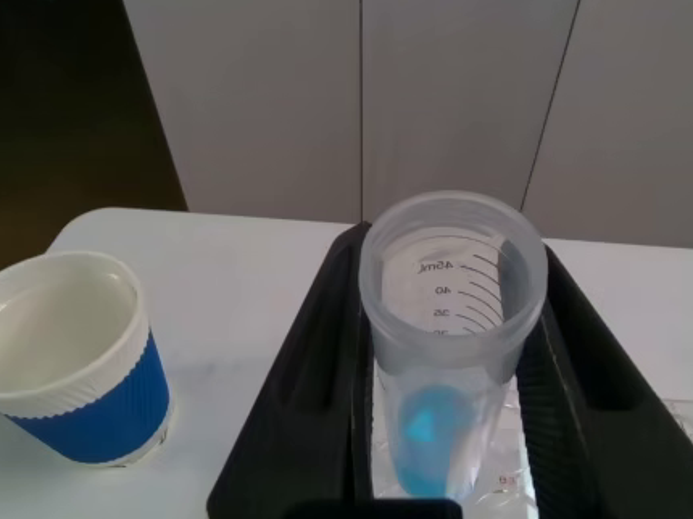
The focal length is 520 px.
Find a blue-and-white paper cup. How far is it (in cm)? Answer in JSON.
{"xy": [45, 340], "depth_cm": 21.2}
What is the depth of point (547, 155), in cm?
111.2
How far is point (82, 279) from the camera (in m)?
0.23
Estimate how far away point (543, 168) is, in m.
1.14
